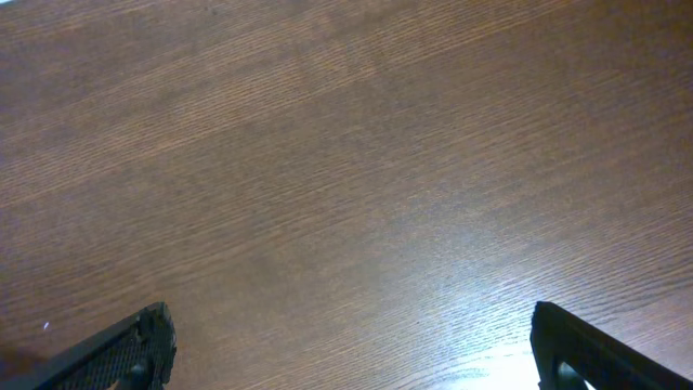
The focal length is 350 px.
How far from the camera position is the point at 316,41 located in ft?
0.95

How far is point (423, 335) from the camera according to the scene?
295 mm

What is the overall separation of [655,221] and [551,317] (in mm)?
322

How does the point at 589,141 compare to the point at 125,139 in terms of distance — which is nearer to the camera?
the point at 125,139

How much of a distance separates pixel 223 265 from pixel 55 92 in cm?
19.0

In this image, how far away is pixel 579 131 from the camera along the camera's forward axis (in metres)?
0.31

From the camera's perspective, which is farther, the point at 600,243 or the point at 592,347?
the point at 600,243

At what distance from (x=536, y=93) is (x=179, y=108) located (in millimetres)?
301

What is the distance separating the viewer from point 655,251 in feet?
1.02

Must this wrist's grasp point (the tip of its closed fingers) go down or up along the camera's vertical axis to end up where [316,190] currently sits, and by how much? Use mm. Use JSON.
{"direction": "up", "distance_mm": 38}

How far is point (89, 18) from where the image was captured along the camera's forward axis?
276 millimetres

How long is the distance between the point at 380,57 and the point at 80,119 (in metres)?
0.25

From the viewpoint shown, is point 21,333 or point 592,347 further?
point 21,333

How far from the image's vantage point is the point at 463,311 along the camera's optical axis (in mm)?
298

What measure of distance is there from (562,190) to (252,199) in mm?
266

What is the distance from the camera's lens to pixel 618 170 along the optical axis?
0.31 metres

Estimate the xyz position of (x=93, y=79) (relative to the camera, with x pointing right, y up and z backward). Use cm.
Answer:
(-19.8, 9.0, -27.6)

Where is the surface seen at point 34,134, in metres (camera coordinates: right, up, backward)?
(-0.242, 0.046, -0.272)

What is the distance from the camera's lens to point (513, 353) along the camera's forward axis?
30.1 centimetres

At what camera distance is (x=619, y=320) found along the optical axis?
309 mm

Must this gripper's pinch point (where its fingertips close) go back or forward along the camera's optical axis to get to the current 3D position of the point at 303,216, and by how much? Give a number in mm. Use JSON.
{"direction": "forward", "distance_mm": 193}

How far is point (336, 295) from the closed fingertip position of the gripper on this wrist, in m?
0.20

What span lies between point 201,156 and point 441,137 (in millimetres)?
198

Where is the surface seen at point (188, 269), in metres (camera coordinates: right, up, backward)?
(-0.124, -0.061, -0.281)

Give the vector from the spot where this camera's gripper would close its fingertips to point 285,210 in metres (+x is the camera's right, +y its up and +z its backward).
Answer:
(-0.047, 0.021, -0.192)
